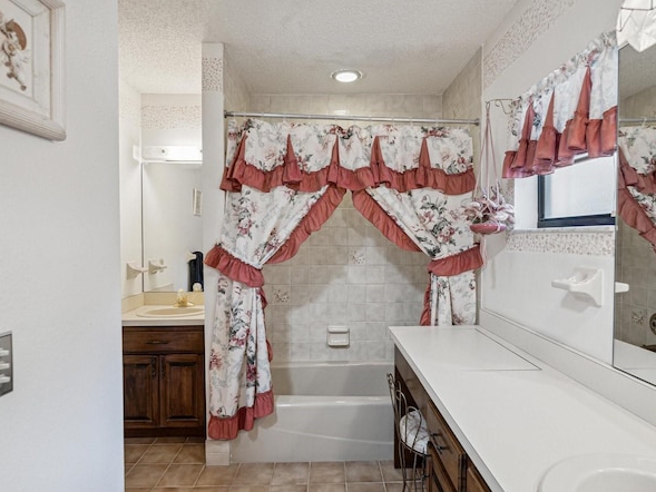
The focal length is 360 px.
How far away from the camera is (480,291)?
7.17 feet

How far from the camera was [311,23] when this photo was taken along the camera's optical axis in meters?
1.95

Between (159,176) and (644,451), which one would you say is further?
(159,176)

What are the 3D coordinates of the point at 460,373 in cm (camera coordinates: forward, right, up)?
(142, 52, -50)

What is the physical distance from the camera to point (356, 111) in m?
2.93

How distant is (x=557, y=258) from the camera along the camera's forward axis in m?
1.49

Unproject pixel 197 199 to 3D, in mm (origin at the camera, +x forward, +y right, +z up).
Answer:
(3055, -1090, 387)

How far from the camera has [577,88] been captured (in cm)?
130

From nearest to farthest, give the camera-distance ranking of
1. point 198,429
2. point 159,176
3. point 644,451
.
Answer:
1. point 644,451
2. point 198,429
3. point 159,176

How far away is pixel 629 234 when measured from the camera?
43.9 inches

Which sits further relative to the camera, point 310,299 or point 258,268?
point 310,299

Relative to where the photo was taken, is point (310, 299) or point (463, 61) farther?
point (310, 299)

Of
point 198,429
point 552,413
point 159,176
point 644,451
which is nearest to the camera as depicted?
point 644,451

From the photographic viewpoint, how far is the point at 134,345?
252cm

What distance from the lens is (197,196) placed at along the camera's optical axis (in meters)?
3.06

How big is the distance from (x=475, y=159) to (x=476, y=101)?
360mm

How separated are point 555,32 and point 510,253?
1.00 metres

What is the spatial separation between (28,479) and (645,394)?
158cm

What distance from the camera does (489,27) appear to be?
6.44 ft

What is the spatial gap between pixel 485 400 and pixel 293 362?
1975 millimetres

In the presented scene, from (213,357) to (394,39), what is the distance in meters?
2.16

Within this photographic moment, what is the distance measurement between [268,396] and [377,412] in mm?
685

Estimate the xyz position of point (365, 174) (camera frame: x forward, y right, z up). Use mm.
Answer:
(2131, 225, 423)
